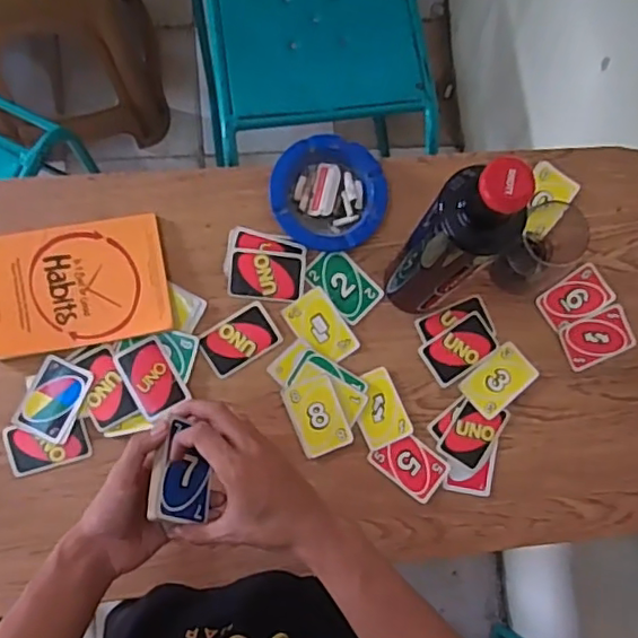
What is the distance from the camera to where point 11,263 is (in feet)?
2.32

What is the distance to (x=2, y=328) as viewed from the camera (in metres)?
0.69

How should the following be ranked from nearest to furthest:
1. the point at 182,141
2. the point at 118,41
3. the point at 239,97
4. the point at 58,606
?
the point at 58,606
the point at 239,97
the point at 118,41
the point at 182,141

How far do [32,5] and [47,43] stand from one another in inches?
15.11

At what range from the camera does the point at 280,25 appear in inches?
42.87

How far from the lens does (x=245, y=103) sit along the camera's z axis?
1.04 meters

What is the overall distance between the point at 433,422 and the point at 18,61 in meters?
1.21

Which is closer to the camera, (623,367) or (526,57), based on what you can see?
(623,367)

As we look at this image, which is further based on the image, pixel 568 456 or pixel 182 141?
pixel 182 141

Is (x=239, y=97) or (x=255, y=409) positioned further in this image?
(x=239, y=97)

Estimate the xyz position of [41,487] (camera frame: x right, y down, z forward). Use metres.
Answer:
(-0.298, 0.183, 0.669)

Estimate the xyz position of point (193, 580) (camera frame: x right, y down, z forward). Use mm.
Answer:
(-138, 290, 670)

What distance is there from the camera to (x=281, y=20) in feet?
3.58

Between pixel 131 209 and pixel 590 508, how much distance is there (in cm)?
62.6

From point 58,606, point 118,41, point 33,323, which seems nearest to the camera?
point 58,606

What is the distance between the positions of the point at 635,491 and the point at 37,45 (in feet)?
4.58

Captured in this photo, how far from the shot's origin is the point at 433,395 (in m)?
0.73

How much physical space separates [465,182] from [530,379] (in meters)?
0.30

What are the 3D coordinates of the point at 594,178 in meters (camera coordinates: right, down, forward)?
(0.330, -0.160, 0.800)

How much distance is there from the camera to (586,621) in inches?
37.22

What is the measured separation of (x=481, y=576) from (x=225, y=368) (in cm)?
88.7

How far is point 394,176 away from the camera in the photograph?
30.80 inches

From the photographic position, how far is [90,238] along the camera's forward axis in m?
0.72
